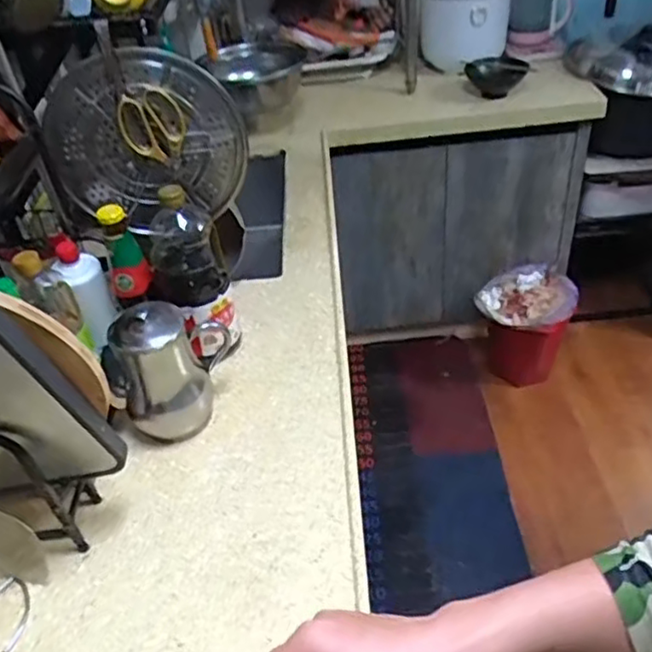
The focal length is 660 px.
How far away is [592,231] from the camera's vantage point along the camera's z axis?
1839 mm

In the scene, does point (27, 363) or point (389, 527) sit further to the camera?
point (389, 527)

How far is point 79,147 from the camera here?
1.033 meters

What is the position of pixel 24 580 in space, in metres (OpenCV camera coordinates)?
(-0.363, 0.306, 0.796)

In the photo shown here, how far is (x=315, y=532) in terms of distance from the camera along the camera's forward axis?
81.4 centimetres

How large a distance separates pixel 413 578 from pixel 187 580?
950mm

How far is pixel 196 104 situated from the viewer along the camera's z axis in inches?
39.87

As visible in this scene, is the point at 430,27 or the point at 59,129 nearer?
the point at 59,129

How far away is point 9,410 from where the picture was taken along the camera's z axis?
0.689m

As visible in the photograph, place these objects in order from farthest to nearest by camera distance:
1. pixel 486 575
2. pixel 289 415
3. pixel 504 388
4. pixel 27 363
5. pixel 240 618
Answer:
pixel 504 388
pixel 486 575
pixel 289 415
pixel 240 618
pixel 27 363

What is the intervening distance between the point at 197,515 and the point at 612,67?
4.584 feet

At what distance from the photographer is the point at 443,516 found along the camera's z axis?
5.490 ft

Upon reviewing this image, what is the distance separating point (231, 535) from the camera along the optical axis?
81.9 centimetres

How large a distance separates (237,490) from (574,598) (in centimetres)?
54.8

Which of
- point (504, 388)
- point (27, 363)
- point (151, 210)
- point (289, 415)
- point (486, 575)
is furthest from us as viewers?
point (504, 388)

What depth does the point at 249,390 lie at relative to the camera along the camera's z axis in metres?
1.003

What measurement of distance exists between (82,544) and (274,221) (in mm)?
1153

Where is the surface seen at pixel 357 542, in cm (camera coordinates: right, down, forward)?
(3.8, 26.1, 79.8)

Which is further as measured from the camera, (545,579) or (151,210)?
(151,210)

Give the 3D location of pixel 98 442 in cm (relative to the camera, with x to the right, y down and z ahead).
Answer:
(-25.4, 13.0, 73.8)

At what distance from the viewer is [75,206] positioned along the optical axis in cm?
104.3

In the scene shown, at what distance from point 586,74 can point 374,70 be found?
2.034 feet

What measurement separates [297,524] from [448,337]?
1.433 metres
